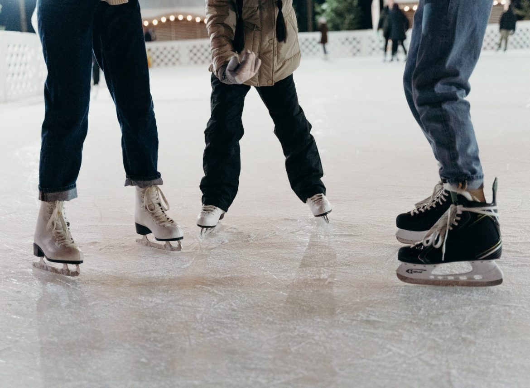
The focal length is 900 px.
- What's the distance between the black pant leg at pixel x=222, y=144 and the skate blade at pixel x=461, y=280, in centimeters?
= 112.6
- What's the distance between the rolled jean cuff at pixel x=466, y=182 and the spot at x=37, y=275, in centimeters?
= 134.9
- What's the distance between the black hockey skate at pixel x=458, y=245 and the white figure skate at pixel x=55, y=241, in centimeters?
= 124.6
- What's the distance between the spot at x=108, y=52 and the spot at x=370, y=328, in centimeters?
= 126.9
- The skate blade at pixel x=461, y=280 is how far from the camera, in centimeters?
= 259.0
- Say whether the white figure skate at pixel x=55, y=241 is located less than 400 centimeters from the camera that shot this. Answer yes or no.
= yes
